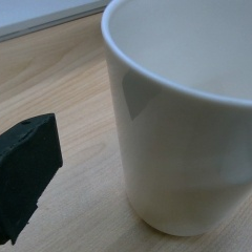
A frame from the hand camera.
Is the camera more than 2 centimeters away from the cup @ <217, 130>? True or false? True
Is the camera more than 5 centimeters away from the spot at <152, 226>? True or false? True
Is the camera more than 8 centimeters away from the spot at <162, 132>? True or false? False
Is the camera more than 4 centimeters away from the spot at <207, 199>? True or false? True
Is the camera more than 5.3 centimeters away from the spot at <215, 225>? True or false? True
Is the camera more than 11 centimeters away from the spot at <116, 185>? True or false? True
